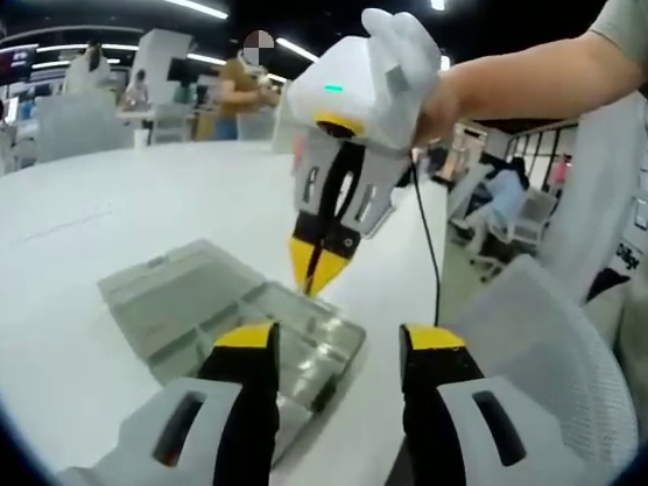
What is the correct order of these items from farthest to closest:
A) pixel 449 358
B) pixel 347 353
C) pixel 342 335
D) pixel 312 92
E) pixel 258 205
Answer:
pixel 258 205 → pixel 342 335 → pixel 347 353 → pixel 312 92 → pixel 449 358

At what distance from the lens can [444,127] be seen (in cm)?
16.5

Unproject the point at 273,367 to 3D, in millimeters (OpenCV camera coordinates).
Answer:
(-21, 51, 90)

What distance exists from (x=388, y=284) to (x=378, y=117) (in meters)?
0.319

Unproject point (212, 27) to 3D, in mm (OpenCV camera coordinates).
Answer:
(-2034, -3666, 2737)

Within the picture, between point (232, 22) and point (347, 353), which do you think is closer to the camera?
point (347, 353)

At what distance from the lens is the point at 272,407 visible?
3.13 inches

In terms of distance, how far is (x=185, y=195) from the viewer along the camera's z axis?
501 millimetres

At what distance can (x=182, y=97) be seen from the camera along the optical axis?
2.700 meters

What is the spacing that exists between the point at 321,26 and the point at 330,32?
199 millimetres

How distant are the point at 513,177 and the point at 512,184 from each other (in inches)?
3.13

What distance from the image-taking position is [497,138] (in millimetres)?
4256

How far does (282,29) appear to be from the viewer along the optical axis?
3048mm

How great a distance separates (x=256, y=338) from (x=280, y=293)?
0.528 ft

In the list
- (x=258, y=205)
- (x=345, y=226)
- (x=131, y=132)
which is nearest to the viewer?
(x=345, y=226)

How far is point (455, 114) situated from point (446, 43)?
3847 millimetres

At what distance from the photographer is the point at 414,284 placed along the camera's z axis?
39.8 cm

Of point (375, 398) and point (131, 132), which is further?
point (131, 132)

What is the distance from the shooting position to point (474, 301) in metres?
0.276

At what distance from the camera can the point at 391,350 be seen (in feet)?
0.867

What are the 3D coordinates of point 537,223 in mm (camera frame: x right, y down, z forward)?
(2120, -138, 1776)

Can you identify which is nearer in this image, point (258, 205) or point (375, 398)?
point (375, 398)

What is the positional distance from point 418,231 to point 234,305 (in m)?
0.547
